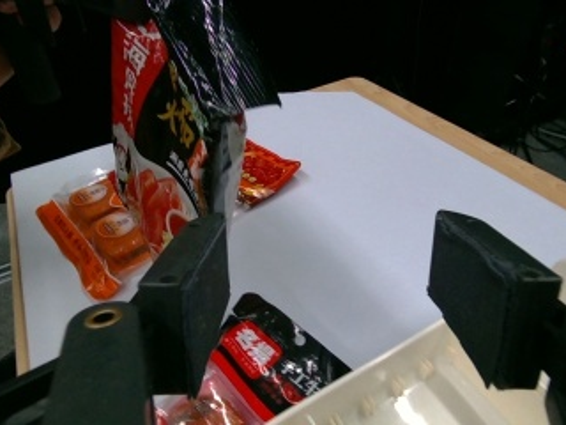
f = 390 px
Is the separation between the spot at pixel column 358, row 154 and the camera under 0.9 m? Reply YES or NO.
YES

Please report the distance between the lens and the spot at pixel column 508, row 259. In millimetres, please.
71 mm

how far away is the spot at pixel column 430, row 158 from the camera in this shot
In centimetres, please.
48.0 cm

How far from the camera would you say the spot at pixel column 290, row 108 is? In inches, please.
23.4 in

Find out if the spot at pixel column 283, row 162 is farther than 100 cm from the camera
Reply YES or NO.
NO

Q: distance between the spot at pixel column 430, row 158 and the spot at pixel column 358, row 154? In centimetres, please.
9.1 cm

